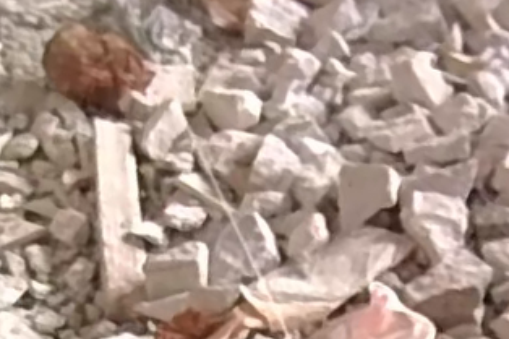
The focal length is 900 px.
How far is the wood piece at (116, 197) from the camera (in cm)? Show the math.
Opposite edges: (110, 120), (124, 296)
True size ≈ 16.6 cm
Size in the image = √((124 - 110)² + (296 - 120)²) = 177 px
Distance = focal length · true size / size in the image = 900 · 16.6 / 177 = 84.4 cm
